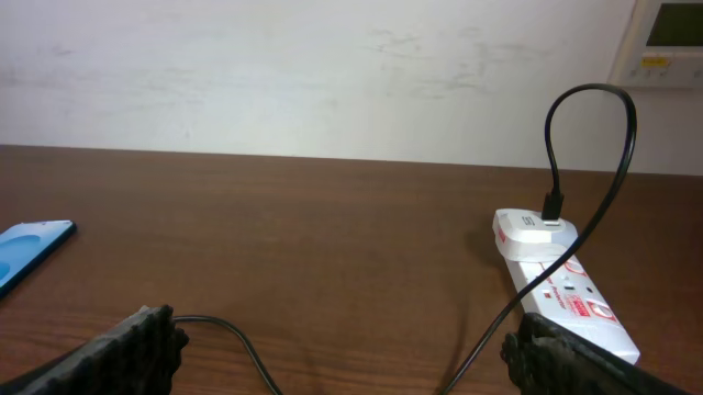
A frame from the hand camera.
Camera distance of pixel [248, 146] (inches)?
around 25.2 inches
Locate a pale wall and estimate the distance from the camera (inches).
[328, 66], 22.0 inches
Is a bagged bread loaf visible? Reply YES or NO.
NO
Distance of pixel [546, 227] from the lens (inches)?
around 13.4 inches
